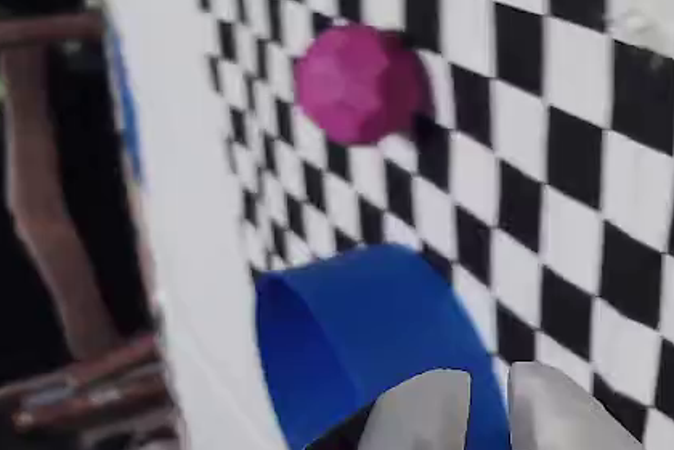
gripper opening for the pink ball (centimeters): 3.4
dist the pink ball seen at x=361, y=92 to the checkered cloth seen at x=639, y=180 (centimeters): 8.0
